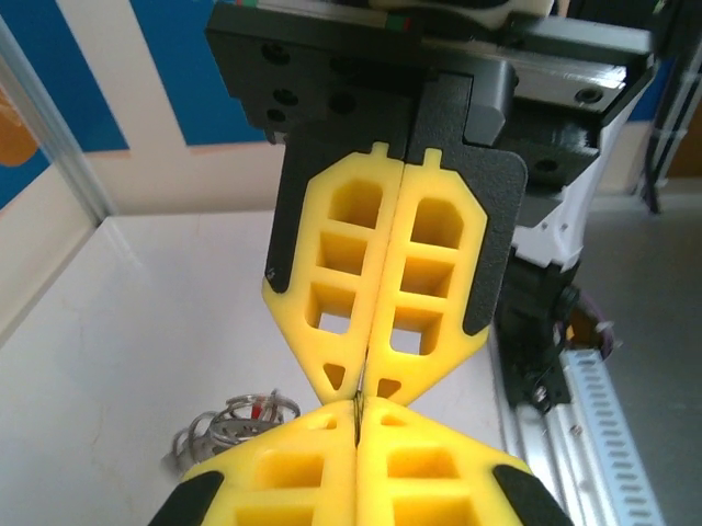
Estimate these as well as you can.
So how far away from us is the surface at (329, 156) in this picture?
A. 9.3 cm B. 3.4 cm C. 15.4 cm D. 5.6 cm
A.

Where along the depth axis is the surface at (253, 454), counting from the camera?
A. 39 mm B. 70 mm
B.

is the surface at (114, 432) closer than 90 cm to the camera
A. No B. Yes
B.

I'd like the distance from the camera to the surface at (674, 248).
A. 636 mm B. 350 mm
A.

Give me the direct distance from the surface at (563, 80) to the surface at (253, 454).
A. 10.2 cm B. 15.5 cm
A.

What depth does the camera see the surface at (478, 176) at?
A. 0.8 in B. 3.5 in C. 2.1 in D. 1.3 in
B.

